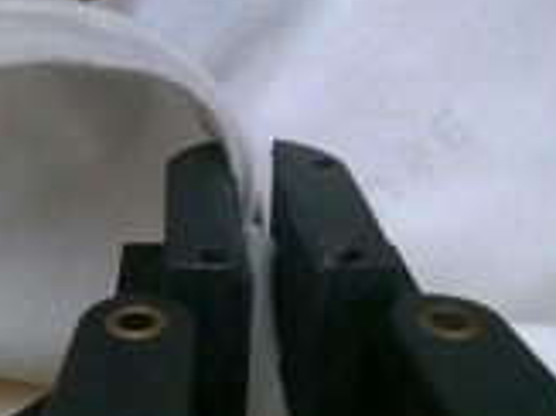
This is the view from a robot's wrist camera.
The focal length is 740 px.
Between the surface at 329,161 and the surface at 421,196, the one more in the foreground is the surface at 329,161.
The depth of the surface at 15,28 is 0.082 metres.
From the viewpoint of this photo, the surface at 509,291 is 0.149 metres away.
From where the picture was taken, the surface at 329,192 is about 0.091 metres away.
